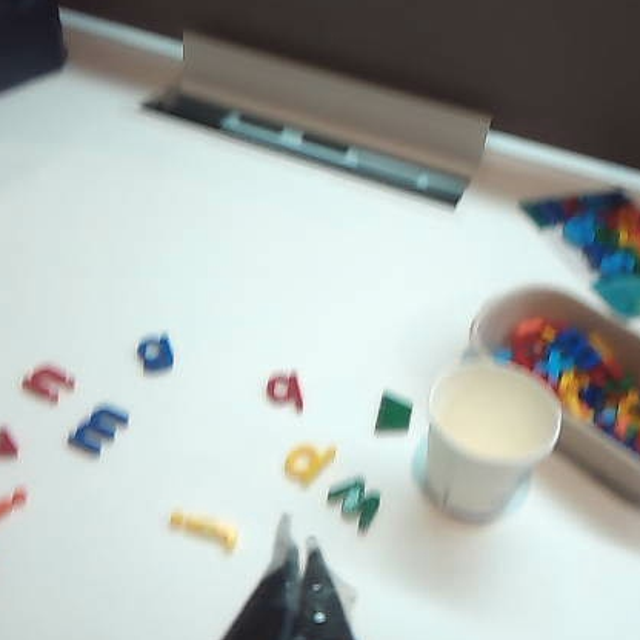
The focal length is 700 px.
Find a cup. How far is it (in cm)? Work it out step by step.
Position in the image: (494, 413)
Edges: (488, 519), (498, 365)
Size in the image = √((498 − 488)² + (519 − 365)²) = 154 px
Actual size ≈ 9.1 cm
Depth = focal length × actual size / size in the image = 700 × 9.1 / 154 = 41.4 cm
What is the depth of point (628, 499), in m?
0.457
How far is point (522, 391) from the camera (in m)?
0.418
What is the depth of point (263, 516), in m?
0.421
